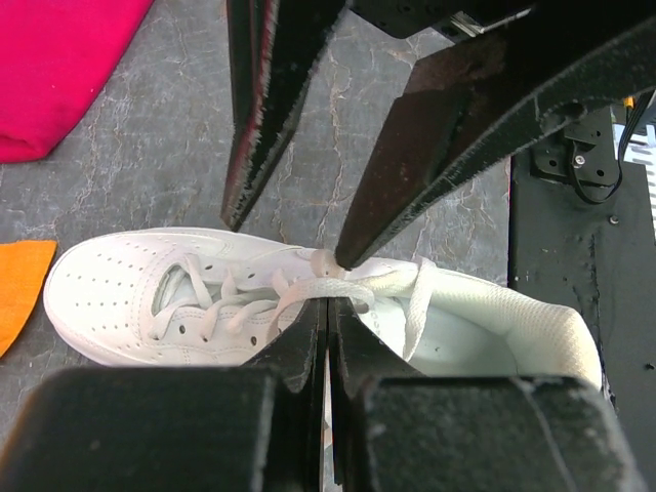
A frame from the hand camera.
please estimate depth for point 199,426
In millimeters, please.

It's about 31 millimeters away.

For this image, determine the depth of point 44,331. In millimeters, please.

Maybe 254 millimeters.

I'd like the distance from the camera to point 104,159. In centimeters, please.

About 30.3 centimeters.

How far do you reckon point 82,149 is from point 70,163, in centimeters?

Around 1.4 centimeters.

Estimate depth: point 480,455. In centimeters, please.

About 3.0 centimeters from the camera.

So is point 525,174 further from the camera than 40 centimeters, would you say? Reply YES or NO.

NO.

